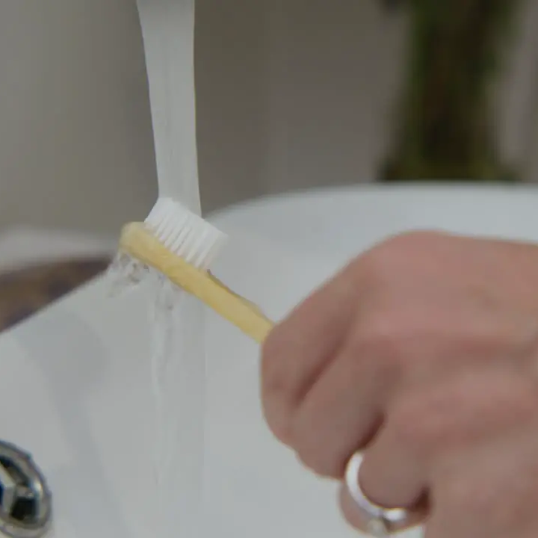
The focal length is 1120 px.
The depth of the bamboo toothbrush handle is 37.7 cm.
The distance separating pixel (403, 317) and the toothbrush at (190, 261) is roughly 9.5 cm.
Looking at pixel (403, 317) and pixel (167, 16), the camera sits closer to pixel (403, 317).
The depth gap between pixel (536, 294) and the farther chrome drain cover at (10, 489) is 7.1 cm.
